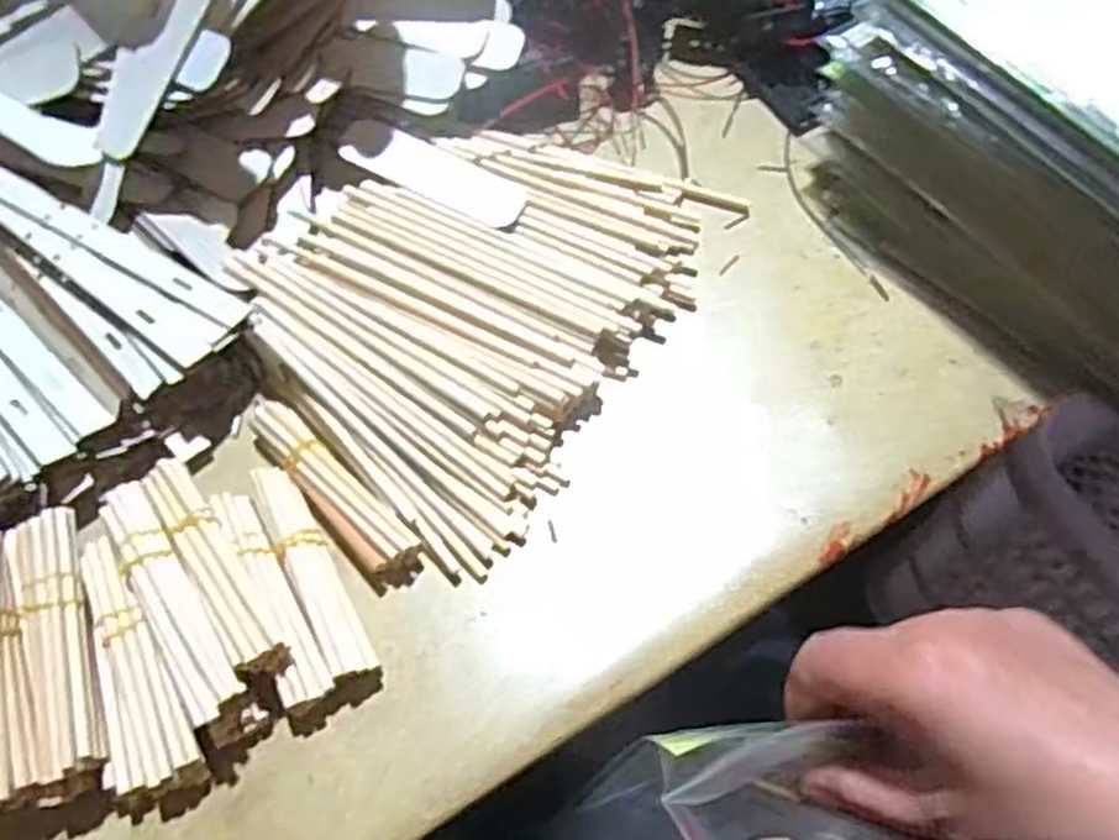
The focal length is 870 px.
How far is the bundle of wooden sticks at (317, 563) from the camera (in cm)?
37.4
